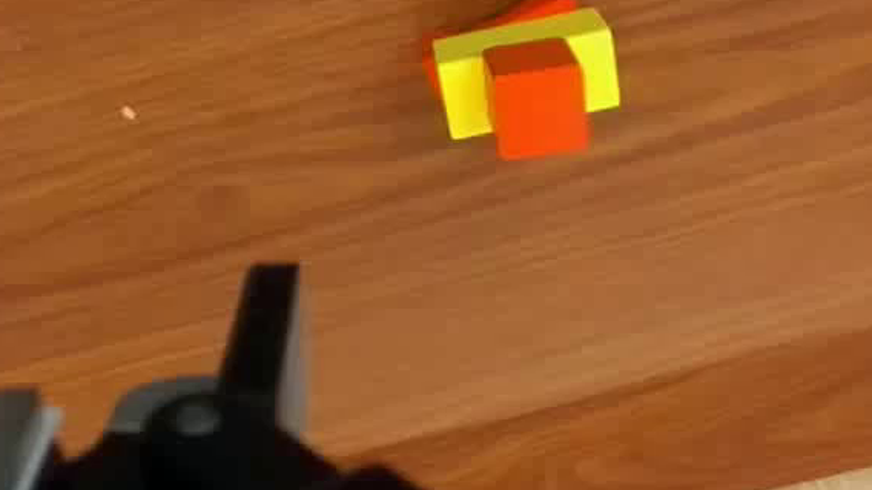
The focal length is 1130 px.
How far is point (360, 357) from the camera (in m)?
0.499
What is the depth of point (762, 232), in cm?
48.3
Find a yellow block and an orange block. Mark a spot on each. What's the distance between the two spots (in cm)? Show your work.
Yellow block: at (582, 29), depth ~ 38.9 cm
Orange block: at (535, 83), depth ~ 36.3 cm
Gap in the image plane ~ 2.8 cm
Depth gap = 38.9 - 36.3 = 2.6 cm
Distance = sqrt(gap in the image plane**2 + depth gap**2) = sqrt(2.8**2 + 2.6**2) = 3.8 cm
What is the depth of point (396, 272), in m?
0.481
